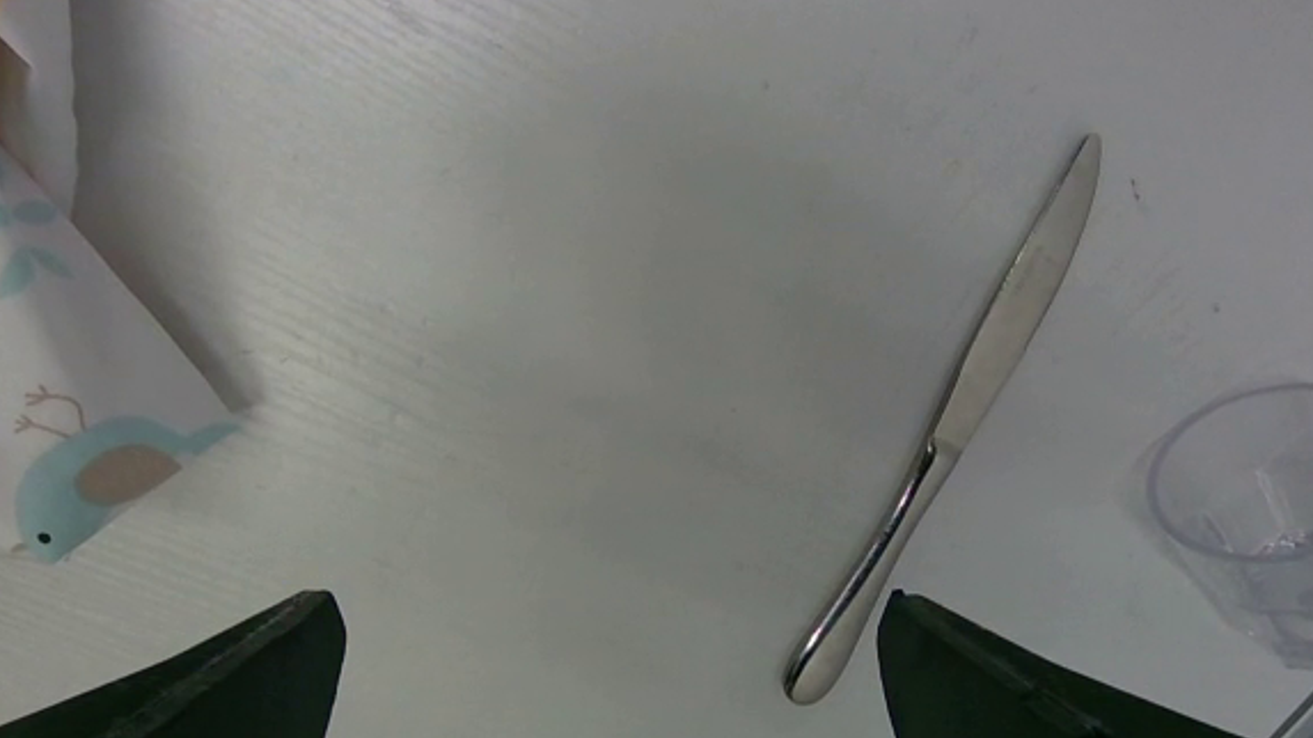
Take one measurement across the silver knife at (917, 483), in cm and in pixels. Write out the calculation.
Physical size ~ 18.5 cm
Edge pixels: (795, 703), (1098, 161)
Size in the image = sqrt((1098 - 795)**2 + (703 - 161)**2) = 621 px
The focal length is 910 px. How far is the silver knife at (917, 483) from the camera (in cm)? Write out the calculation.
Distance = focal length * physical size / size in the image = 910 * 18.5 / 621 = 27.1 cm
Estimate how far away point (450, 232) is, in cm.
23.6
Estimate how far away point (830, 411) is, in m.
0.265
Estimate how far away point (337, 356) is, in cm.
24.6
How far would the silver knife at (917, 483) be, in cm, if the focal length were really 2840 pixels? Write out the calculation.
Distance = focal length * physical size / size in the image = 2840 * 18.5 / 621 = 84.6 cm
